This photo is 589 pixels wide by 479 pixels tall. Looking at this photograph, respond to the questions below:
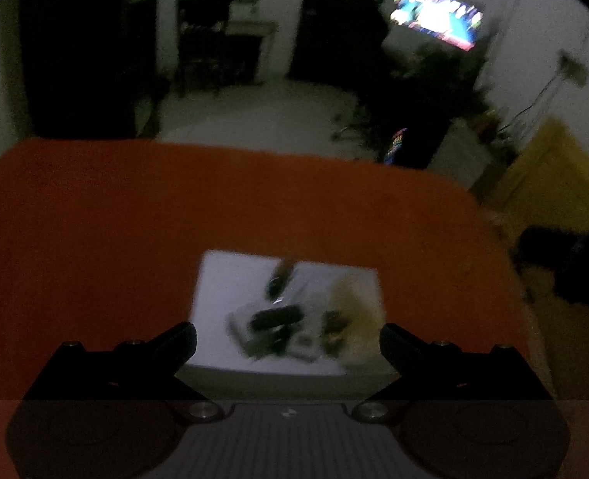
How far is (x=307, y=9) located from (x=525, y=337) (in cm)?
300.1

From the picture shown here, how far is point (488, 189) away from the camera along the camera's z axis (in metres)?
0.956

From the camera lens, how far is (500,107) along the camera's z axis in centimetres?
118.3

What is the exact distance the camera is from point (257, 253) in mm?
587

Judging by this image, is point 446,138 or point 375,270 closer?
point 375,270

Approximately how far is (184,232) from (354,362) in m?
0.425

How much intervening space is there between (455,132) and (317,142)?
1.132 meters

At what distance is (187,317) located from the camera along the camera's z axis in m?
0.469

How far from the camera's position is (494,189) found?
91.8 centimetres

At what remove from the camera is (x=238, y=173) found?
73.3 centimetres

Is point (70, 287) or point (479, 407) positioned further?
point (70, 287)

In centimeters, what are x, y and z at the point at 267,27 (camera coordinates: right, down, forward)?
(-24.9, -204.1, 221.8)

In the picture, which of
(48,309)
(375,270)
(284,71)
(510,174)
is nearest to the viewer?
(48,309)

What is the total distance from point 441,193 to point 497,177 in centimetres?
31.1

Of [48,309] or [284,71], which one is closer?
[48,309]

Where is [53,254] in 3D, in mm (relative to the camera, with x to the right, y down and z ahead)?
(-523, 24, 463)

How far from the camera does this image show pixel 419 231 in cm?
74.2

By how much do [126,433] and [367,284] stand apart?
1.817 feet

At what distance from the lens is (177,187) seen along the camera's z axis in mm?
661

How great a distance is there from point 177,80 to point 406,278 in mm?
2732

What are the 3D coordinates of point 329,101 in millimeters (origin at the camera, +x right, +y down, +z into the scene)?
(359, -1409, 2686)

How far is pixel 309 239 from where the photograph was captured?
64.1cm

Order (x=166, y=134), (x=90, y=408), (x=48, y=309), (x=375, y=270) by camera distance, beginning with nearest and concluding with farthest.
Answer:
(x=90, y=408)
(x=48, y=309)
(x=375, y=270)
(x=166, y=134)
